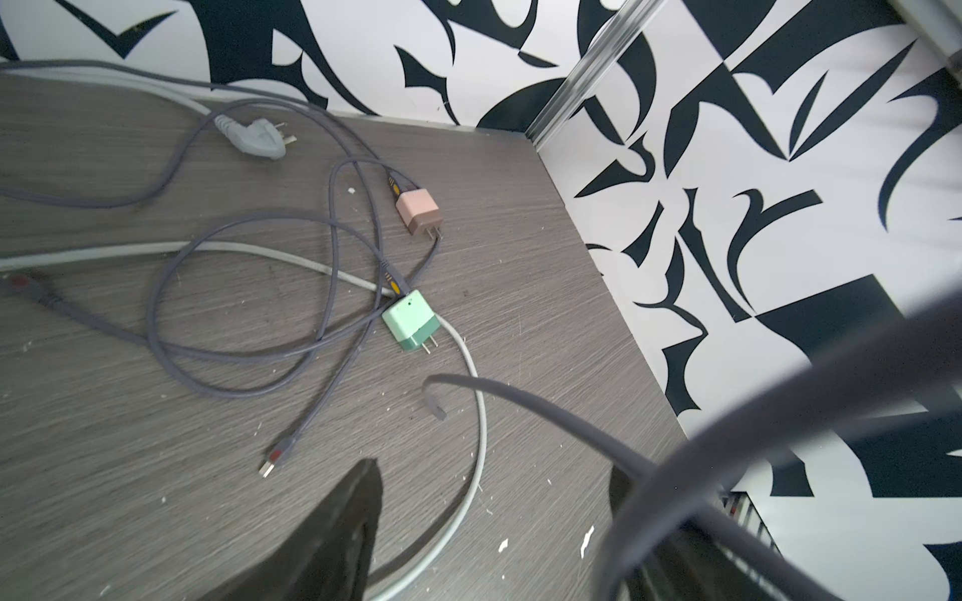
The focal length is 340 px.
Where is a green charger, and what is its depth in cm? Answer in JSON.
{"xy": [412, 322], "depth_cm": 33.5}
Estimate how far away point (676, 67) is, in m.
0.52
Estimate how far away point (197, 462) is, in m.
0.23
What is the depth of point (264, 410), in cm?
26.3
